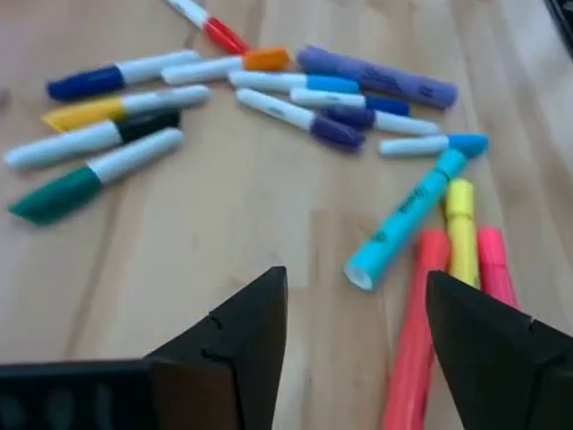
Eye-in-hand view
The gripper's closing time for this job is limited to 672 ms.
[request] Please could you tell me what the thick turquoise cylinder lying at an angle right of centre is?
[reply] A turquoise marker or highlighter
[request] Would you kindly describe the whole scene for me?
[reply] Many colourful markers are scattered over a light wooden surface. Some have white barrels with coloured ends, while others are thicker and a single colour, such as purple, turquoise, yellow, red and pink. Two black gripper fingers reach in from the bottom of the view.
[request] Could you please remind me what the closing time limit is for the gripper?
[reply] 672 ms
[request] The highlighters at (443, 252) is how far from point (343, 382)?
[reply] 8.6 centimeters
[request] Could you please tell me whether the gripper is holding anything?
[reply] No, the gripper's jaws are open and it doesn't appear to be holding anything.
